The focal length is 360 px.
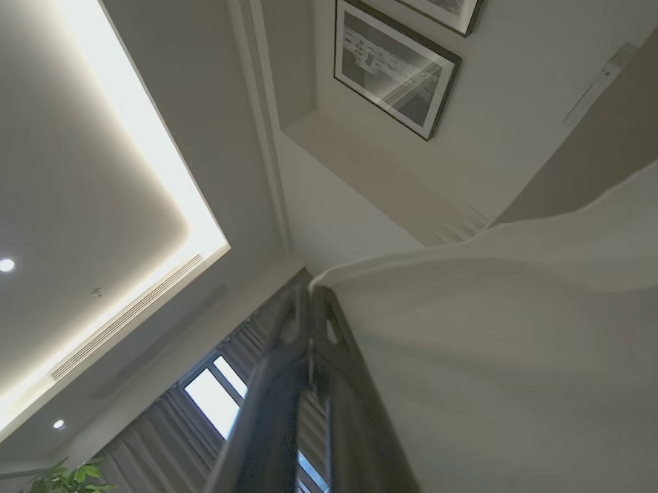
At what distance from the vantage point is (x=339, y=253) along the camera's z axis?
2802 millimetres

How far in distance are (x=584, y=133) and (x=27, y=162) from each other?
2.137 m

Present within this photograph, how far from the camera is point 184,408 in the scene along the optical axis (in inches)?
127.81

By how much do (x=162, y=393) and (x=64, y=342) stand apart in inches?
43.43

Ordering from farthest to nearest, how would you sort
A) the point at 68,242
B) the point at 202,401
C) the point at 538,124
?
1. the point at 202,401
2. the point at 68,242
3. the point at 538,124

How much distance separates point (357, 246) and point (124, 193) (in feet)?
4.850

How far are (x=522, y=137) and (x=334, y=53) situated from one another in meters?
0.973

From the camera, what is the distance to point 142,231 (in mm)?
2358

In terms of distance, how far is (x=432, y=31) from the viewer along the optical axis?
4.557 feet

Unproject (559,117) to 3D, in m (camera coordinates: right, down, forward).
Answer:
(0.764, -0.428, 1.251)

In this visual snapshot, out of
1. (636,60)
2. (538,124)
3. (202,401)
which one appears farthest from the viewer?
(202,401)

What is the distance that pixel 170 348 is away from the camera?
3.383 m

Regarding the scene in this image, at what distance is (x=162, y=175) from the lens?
7.195 ft

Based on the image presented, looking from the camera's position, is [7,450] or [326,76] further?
[7,450]

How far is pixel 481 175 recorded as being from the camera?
65.35 inches

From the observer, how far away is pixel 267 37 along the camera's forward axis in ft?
5.561

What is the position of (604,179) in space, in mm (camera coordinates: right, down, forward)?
(711, -174, 968)

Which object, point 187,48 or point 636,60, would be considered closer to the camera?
point 636,60

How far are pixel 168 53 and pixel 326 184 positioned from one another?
1.042m

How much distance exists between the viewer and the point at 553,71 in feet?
3.863

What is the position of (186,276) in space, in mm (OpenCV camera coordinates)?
(-1135, 241, 2811)

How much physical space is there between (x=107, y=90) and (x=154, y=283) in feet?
5.116

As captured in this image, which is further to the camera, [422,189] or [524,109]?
[422,189]
